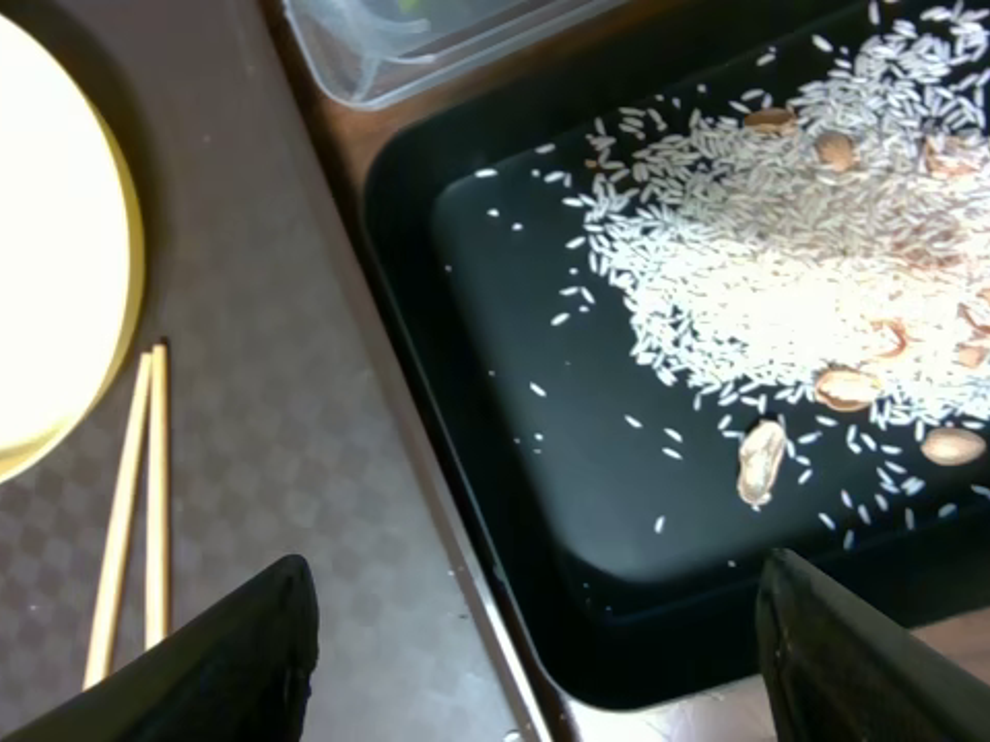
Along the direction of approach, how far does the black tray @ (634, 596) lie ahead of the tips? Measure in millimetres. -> 109 millimeters
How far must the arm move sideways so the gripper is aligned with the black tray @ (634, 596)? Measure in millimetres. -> 38 millimeters right
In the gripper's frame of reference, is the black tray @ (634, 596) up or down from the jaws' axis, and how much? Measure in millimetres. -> 100 millimeters down
